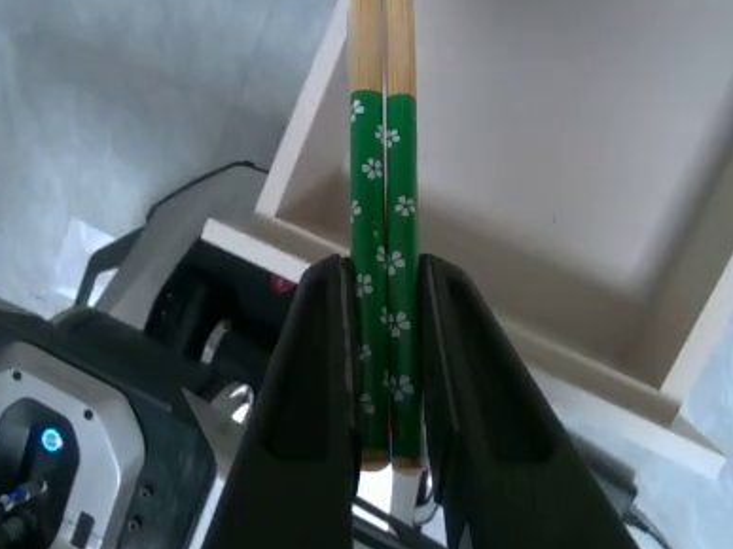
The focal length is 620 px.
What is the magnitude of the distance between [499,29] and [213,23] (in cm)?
59.9

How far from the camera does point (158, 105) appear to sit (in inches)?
40.48

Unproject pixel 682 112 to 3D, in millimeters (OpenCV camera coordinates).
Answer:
(263, -135, 528)

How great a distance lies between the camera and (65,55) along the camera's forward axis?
105.8 cm

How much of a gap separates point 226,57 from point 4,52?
441mm

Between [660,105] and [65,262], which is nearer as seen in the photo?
[660,105]

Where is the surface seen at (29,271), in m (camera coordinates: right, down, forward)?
(-0.644, -0.006, 1.145)

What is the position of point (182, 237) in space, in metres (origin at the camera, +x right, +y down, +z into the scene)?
(-0.233, -0.046, 0.770)

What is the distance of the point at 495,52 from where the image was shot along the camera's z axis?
21.72 inches

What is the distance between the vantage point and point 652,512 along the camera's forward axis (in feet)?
3.004

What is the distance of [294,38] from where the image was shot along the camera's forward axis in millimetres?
955

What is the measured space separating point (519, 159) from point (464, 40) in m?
0.117

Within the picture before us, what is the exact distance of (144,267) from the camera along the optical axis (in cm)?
78.5

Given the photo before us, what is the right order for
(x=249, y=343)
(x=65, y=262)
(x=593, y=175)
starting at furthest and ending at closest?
(x=65, y=262) → (x=249, y=343) → (x=593, y=175)

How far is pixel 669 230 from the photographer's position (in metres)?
0.541

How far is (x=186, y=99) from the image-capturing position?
1.014m

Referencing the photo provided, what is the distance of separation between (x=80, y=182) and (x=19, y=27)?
29.2 centimetres

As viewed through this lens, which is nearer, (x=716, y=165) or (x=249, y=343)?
(x=716, y=165)

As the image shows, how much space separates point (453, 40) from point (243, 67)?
0.518 meters

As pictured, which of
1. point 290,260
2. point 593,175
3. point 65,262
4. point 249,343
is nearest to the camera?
point 290,260

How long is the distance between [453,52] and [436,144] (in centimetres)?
8.3

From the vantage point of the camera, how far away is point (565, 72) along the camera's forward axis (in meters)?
0.541
